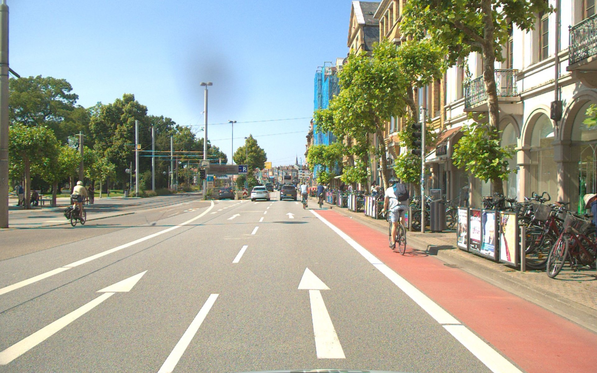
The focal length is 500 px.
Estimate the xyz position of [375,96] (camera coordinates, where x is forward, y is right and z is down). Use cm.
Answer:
(1976, 284, -326)

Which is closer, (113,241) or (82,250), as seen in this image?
(82,250)

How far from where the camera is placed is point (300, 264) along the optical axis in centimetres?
986

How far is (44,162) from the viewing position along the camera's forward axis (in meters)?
34.3

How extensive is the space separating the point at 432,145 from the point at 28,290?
2060cm

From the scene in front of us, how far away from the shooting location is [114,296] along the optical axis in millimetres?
7189

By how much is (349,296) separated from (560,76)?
40.6ft

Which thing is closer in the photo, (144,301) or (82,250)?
(144,301)

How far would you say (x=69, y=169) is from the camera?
40.8 metres

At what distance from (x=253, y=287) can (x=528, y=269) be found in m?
5.03

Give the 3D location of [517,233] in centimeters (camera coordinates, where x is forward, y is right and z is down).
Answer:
(897, 383, 85)

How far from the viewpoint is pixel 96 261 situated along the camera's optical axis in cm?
1057

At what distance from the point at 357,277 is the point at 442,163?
20.7 metres

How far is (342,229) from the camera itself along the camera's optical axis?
18.3m

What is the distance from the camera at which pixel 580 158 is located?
15601mm

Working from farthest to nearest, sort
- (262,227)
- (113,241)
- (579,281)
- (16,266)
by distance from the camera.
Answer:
(262,227)
(113,241)
(16,266)
(579,281)

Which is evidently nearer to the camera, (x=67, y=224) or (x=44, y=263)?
(x=44, y=263)

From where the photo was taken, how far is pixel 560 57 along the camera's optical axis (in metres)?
15.8

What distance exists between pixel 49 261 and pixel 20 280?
2.27 meters

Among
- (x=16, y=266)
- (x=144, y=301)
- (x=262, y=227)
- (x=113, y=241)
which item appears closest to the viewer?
(x=144, y=301)

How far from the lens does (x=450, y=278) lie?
8.55m

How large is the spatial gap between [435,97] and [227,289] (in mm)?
23806

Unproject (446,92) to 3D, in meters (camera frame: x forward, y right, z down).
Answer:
(26.41, 7.55, -4.55)
